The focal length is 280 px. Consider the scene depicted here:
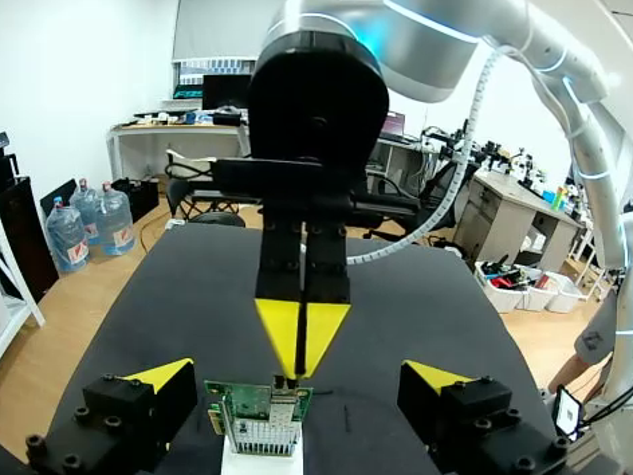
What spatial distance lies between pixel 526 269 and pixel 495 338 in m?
1.891

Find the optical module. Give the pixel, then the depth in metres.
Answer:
(286, 393), 0.147 metres

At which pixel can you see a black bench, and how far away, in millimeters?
(191, 281), 429 millimeters

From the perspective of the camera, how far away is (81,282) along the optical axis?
4.227 feet

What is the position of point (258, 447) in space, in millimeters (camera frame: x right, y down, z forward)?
(-47, 178, 188)

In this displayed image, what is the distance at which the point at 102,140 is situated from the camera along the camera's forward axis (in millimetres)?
1903

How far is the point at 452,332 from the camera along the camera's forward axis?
0.409m

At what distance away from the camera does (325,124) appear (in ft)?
0.430

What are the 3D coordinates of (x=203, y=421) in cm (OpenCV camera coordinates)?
(-11.9, 19.5, 23.6)

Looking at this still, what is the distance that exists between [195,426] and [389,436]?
0.707ft

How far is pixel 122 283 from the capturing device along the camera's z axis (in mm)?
1377

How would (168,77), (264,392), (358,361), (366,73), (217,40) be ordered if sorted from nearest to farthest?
1. (366,73)
2. (264,392)
3. (358,361)
4. (217,40)
5. (168,77)

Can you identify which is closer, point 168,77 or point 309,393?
point 309,393

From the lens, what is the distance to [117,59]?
1715mm

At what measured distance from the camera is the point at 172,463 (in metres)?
0.183

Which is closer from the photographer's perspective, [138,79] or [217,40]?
[138,79]

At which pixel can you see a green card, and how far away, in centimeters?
[258,419], 16.1 centimeters

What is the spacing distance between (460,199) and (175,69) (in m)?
3.248

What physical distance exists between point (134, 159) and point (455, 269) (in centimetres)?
307.6

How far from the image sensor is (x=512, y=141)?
8.107ft
